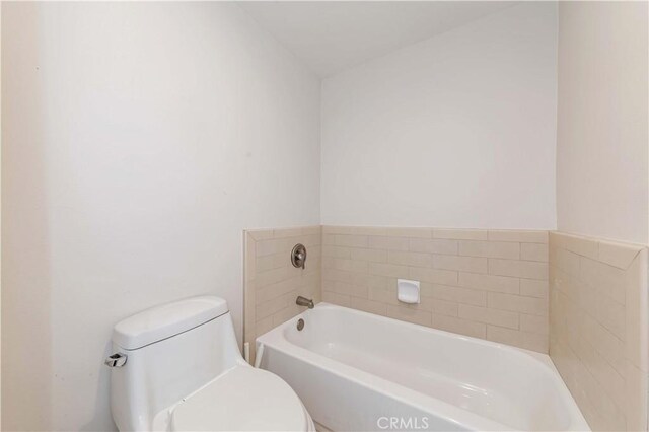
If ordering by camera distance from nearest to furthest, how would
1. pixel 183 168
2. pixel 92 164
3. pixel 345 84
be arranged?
1. pixel 92 164
2. pixel 183 168
3. pixel 345 84

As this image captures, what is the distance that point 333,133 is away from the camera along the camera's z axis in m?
2.04

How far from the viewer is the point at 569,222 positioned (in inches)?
44.6

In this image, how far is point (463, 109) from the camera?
1531mm

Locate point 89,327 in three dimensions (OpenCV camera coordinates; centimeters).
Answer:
(-81, 38, 85)

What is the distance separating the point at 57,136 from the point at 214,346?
0.94m

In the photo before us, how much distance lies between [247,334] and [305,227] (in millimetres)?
807

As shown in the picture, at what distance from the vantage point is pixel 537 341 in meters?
1.34

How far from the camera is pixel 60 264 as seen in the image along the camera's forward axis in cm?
79

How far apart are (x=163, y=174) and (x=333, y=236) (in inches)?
50.2

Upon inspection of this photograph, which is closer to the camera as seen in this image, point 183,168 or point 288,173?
point 183,168

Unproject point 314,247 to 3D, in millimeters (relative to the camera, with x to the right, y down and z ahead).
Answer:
(-77, 255, 1989)

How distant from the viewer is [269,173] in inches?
61.9

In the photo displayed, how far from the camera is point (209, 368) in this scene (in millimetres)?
1039

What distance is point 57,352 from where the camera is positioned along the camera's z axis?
79 centimetres

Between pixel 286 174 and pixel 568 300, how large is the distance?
1.60m

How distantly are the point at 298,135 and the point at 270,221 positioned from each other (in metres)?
0.70

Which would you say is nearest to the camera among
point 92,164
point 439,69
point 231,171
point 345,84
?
point 92,164

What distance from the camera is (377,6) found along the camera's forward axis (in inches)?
54.1

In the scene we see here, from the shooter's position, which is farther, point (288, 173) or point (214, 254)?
point (288, 173)

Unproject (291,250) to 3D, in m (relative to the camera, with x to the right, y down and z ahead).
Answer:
(-0.23, 0.24, 1.73)

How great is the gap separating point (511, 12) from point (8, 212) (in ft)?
7.68

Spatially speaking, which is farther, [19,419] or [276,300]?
[276,300]
